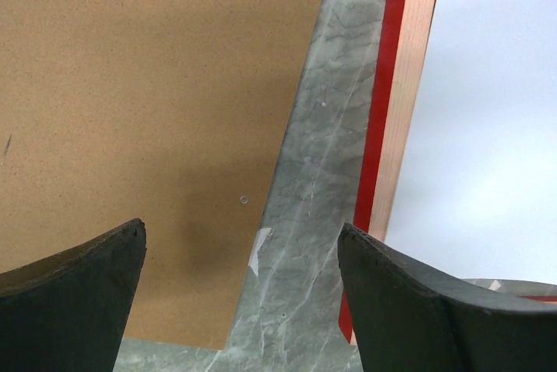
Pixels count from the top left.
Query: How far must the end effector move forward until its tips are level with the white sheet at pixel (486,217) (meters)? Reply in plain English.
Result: It's 0.047 m.
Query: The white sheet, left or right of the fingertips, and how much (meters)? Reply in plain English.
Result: Probably 0.162 m right.
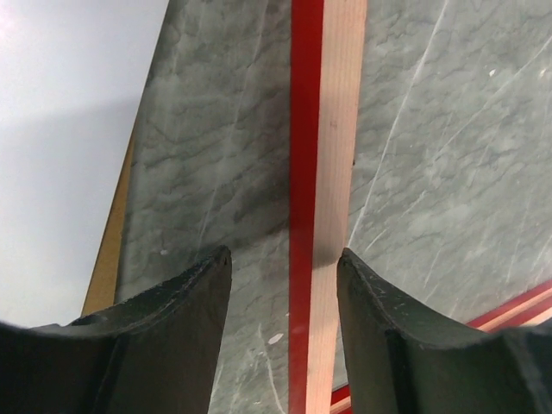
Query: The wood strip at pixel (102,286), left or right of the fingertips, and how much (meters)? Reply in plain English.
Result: Probably 0.062 m left.
